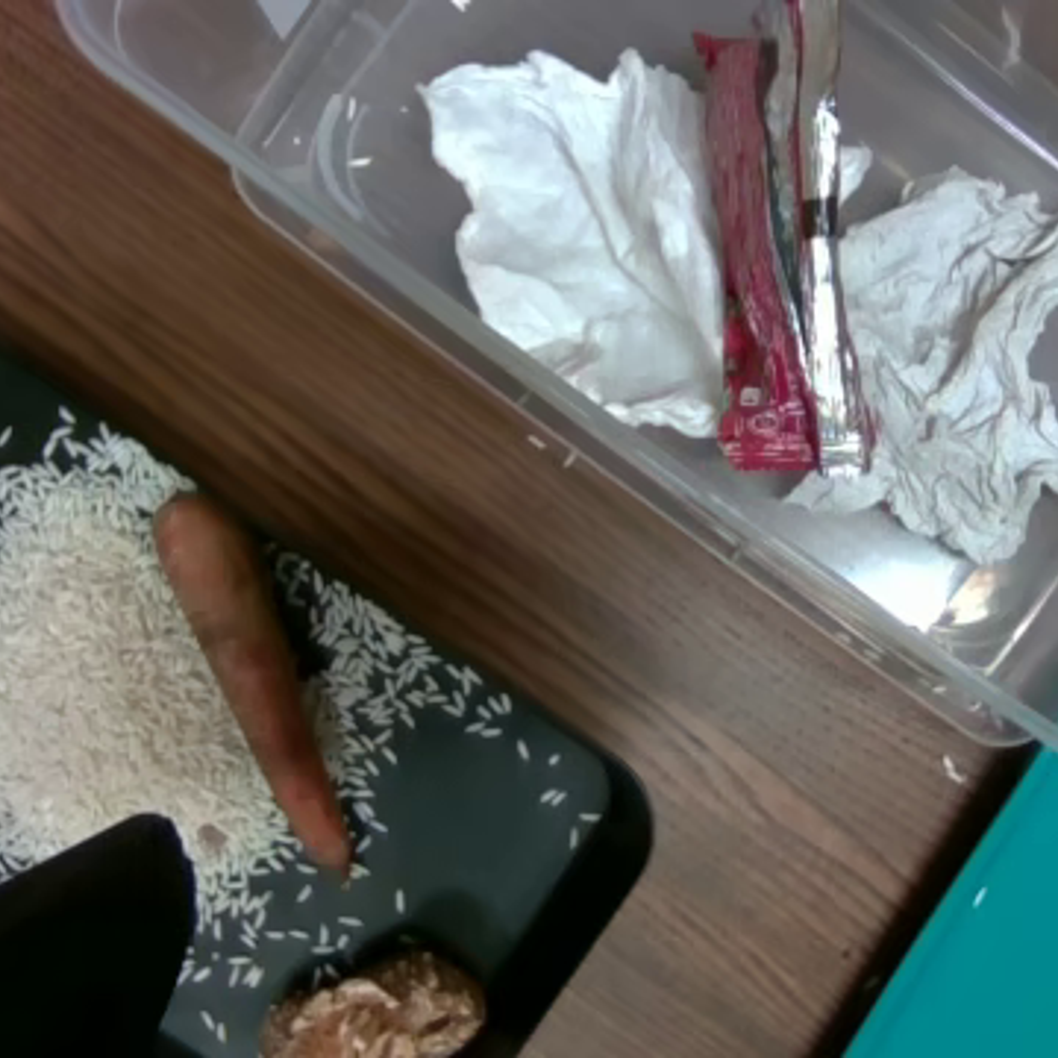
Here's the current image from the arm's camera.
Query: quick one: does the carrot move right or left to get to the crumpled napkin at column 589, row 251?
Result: Right.
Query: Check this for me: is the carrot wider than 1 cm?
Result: Yep.
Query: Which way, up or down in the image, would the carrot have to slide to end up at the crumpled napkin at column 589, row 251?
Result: Up.
